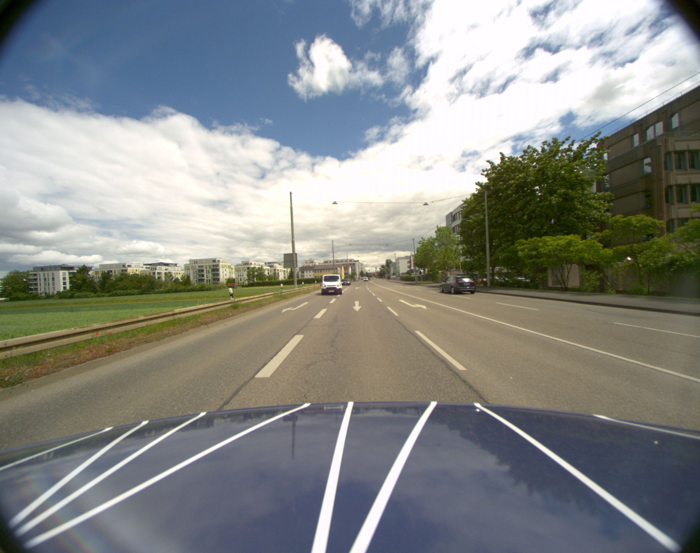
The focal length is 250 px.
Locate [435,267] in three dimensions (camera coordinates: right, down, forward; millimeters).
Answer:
(17108, -2331, 49973)

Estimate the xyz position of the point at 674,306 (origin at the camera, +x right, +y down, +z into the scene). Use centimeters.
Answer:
(1284, 106, 976)

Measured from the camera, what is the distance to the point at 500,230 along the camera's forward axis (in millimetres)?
24759

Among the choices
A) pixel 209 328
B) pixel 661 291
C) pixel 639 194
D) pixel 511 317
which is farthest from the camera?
pixel 639 194

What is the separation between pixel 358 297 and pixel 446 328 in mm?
13307

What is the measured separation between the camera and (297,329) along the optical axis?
8353mm

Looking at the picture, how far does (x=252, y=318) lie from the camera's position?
430 inches

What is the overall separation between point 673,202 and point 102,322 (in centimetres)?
4827

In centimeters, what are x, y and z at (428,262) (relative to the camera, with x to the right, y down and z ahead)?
(1406, -306, 4484)

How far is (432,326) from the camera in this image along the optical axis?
820 cm

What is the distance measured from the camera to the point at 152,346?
233 inches

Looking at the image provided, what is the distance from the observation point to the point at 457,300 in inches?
638

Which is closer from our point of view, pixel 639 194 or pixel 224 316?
pixel 224 316

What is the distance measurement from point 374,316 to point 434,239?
3857 centimetres

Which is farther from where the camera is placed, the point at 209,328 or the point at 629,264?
the point at 629,264

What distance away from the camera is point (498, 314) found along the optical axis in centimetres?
1011

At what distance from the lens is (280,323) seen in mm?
9422

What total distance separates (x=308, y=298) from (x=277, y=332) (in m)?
12.8

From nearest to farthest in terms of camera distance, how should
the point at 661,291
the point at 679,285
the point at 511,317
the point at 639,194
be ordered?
the point at 511,317
the point at 679,285
the point at 661,291
the point at 639,194

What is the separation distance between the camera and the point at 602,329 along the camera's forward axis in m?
7.14

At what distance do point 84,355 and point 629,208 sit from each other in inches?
1552

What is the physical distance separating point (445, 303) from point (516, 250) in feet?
41.6
